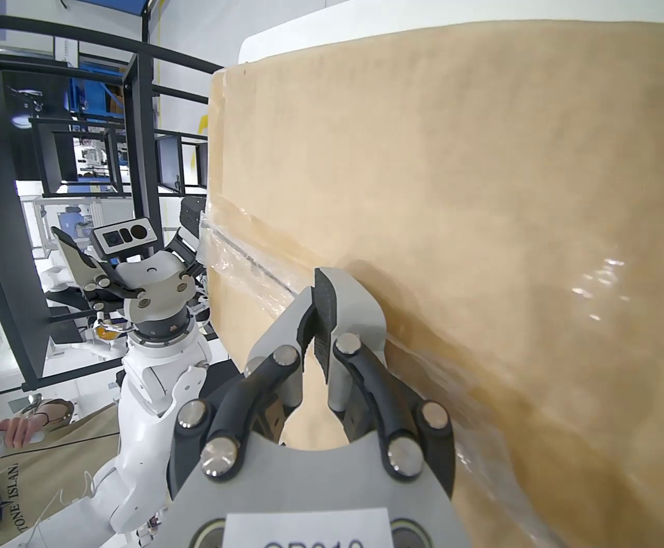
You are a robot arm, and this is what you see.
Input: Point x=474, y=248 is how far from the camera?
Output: 0.091m.
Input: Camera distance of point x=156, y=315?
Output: 0.262m.
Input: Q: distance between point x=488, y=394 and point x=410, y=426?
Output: 0.047m.
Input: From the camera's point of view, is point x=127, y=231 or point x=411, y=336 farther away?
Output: Point x=127, y=231.
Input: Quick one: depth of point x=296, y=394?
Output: 0.084m.
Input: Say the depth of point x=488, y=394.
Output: 0.089m.
